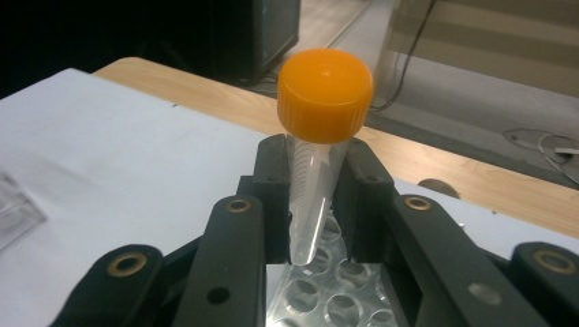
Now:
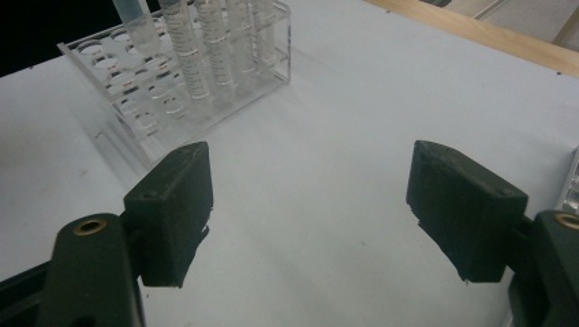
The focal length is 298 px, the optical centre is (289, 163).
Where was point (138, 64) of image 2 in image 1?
out of view
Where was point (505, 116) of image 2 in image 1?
hidden
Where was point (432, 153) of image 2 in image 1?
on the gripper
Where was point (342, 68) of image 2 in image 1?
[113, 186]
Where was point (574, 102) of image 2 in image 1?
hidden
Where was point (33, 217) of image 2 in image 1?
out of view
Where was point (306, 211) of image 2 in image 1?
out of view
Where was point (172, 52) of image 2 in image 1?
out of view
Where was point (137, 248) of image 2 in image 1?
on the gripper
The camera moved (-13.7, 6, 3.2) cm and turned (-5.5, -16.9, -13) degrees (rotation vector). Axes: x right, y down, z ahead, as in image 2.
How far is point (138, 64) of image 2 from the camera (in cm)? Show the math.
Match in image 1: out of view, so can't triangulate
Estimated depth ≈ 19.8 cm
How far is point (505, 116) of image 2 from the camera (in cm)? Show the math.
Match in image 1: hidden, so can't triangulate
Estimated depth ≈ 25.9 cm
